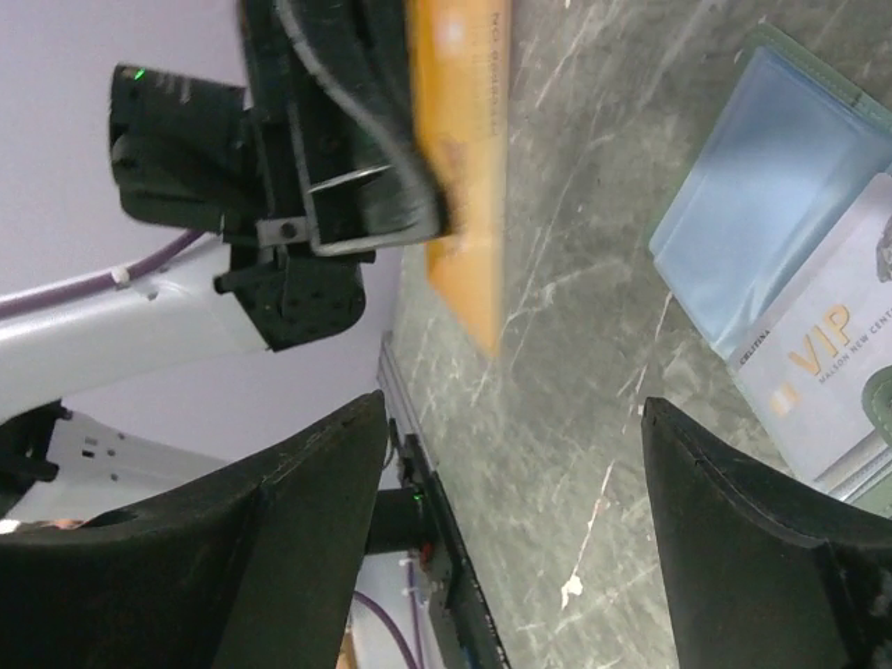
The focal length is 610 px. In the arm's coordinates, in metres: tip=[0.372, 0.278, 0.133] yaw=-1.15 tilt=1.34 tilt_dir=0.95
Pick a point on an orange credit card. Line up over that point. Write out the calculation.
Orange credit card: pixel (456, 27)
Spot straight below the gripper: (818, 407)
Offset right in the image ≈ 0.001 m
Offset up in the image ≈ 0.097 m
Image right, in the arm's axes = (cos(yaw), sin(yaw)) = (cos(-1.15), sin(-1.15)) = (0.408, -0.913)
Image up, in the arm's axes = (-sin(yaw), cos(yaw)) = (0.913, 0.408)
Move = offset right × image right + offset up × image up = 0.001 × (0.408, -0.913) + 0.097 × (0.913, 0.408) = (0.089, 0.039) m
New position = tip + move = (0.372, 0.278) + (0.089, 0.039) = (0.461, 0.317) m
Length of the move = √(0.089² + 0.039²) = 0.097 m
Lined up already (within 0.02 m)? 0.097 ≥ 0.02, so no
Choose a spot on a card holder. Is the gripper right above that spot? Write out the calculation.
Card holder: pixel (804, 142)
Spot straight below the gripper: (818, 407)
Offset right in the image ≈ 0.004 m
Offset up in the image ≈ 0.087 m
Image right, in the arm's axes = (cos(yaw), sin(yaw)) = (cos(-1.15), sin(-1.15)) = (0.408, -0.913)
Image up, in the arm's axes = (-sin(yaw), cos(yaw)) = (0.913, 0.408)
Move = offset right × image right + offset up × image up = 0.004 × (0.408, -0.913) + 0.087 × (0.913, 0.408) = (0.081, 0.032) m
New position = tip + move = (0.372, 0.278) + (0.081, 0.032) = (0.453, 0.310) m
Length of the move = √(0.081² + 0.032²) = 0.087 m
Lined up (within 0.02 m)? 0.087 ≥ 0.02, so no
